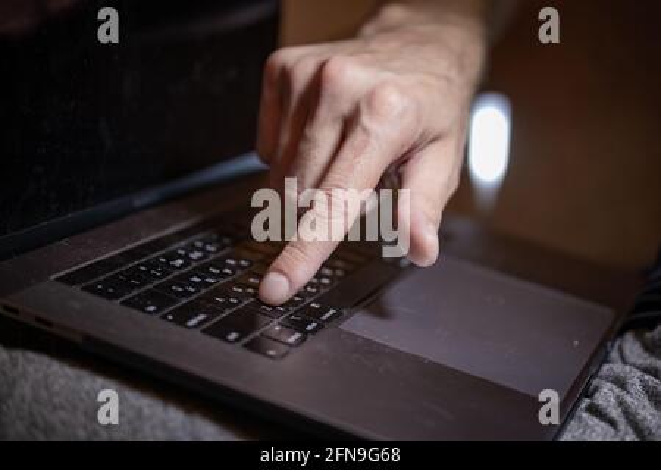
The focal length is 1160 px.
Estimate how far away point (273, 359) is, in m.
0.483
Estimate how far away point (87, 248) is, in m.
0.547
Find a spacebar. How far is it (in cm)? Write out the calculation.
Pixel: (360, 285)
Endpoints: (322, 303), (397, 268)
Span in the image = sqrt((397 - 322)^2 + (303 - 268)^2) = 83 px
True span: about 4.1 cm
Distance = focal length * true span / span in the image = 1160 * 4.1 / 83 = 57.3 cm
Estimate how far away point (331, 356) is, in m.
0.495
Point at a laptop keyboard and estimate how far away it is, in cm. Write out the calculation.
Pixel: (218, 285)
Endpoints: (59, 276), (341, 309)
Span in the image = sqrt((341 - 59)^2 + (309 - 276)^2) = 284 px
True span: about 12.9 cm
Distance = focal length * true span / span in the image = 1160 * 12.9 / 284 = 52.7 cm
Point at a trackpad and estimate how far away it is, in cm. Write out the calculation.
Pixel: (485, 325)
Endpoints: (356, 313), (597, 342)
Span in the image = sqrt((597 - 356)^2 + (342 - 313)^2) = 243 px
True span: about 11.7 cm
Distance = focal length * true span / span in the image = 1160 * 11.7 / 243 = 55.9 cm
